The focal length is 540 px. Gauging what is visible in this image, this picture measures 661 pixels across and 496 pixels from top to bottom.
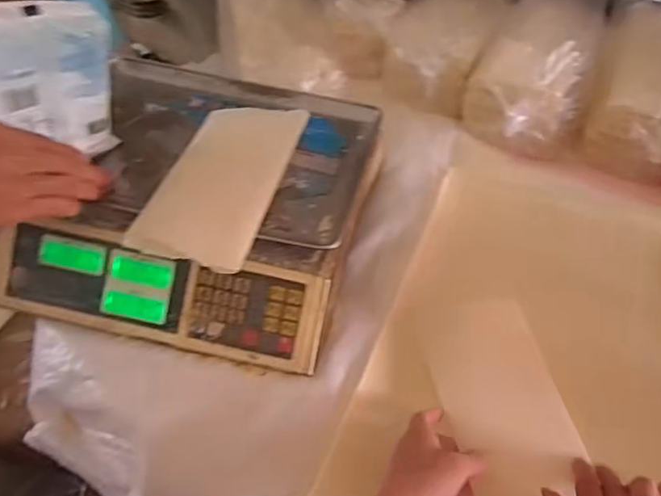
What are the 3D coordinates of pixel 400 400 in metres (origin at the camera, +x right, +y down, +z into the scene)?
(0.069, 0.148, 0.509)

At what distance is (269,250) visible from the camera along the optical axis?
55.4 centimetres

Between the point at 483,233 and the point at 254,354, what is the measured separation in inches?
12.04

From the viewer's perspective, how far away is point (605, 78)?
0.68 m

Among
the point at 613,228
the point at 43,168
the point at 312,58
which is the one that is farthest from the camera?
the point at 312,58

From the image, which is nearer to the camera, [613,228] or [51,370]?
[51,370]

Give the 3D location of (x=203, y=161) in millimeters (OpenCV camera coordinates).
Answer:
(-121, -83, 570)

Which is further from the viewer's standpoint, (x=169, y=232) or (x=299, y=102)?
(x=299, y=102)

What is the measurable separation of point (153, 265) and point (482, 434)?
1.166 feet

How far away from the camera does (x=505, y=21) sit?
0.73 m

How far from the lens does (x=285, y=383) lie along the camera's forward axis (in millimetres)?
536

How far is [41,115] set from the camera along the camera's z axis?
0.54 m

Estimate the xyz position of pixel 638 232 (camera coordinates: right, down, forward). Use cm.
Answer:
(38.4, -2.0, 62.3)

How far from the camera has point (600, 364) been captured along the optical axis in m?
0.54

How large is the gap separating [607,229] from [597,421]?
25.5cm

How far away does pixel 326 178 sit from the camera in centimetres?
59.2

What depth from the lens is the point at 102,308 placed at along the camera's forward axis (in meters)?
0.57

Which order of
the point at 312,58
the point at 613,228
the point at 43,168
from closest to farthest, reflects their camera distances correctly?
1. the point at 43,168
2. the point at 613,228
3. the point at 312,58

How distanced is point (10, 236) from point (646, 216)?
71.6cm

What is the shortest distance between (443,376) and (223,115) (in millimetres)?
365

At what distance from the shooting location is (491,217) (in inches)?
25.97

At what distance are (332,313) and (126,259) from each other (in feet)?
0.68

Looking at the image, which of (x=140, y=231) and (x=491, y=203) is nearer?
(x=140, y=231)
